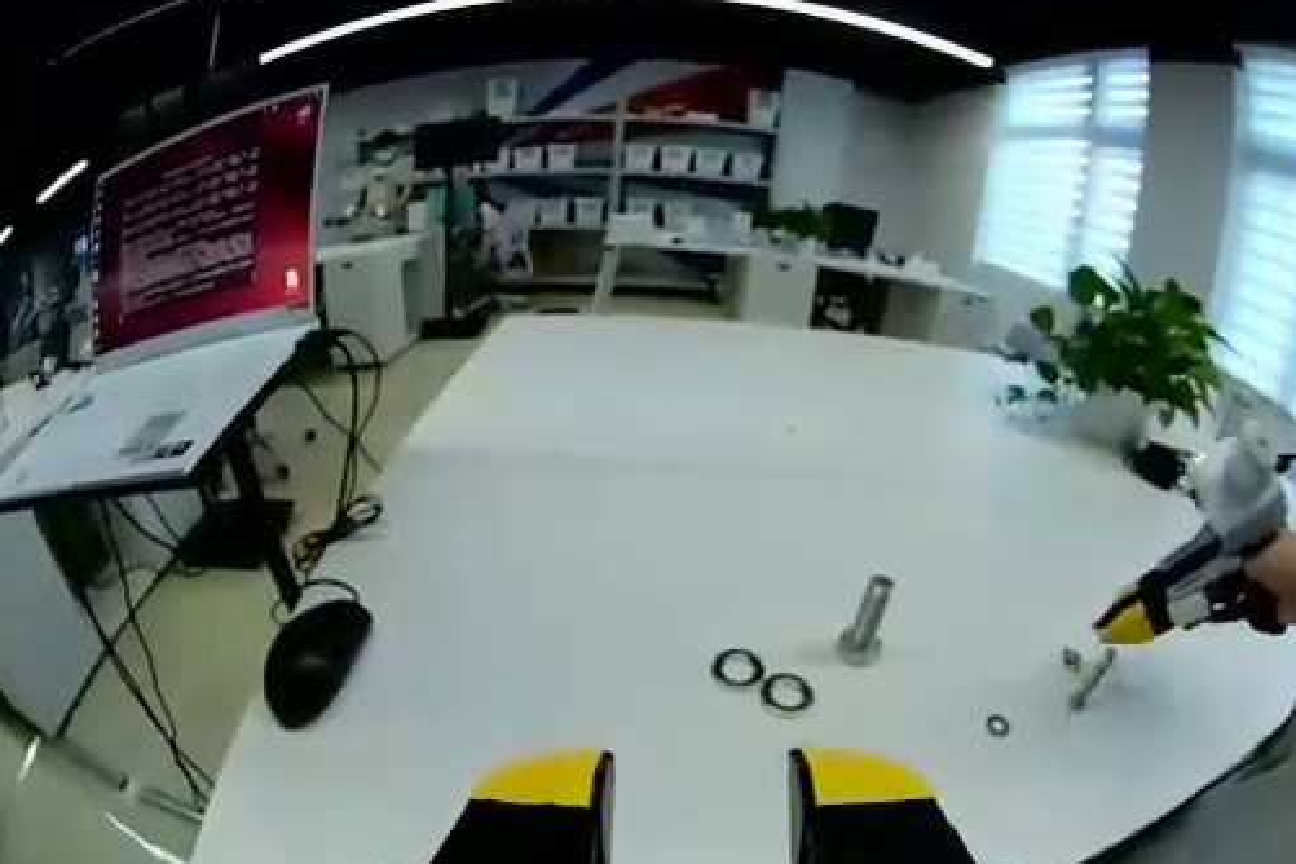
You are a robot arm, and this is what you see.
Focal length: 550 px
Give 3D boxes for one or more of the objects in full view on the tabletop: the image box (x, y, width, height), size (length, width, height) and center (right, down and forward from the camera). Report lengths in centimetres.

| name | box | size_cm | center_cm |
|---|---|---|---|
| black computer mouse | [264, 598, 109, 131] | [10.4, 5.5, 3.3] | [-23.7, 14.7, 30.8] |
| metal bolt | [836, 574, 59, 93] | [3.0, 1.5, 6.5] | [15.2, 13.2, 34.0] |

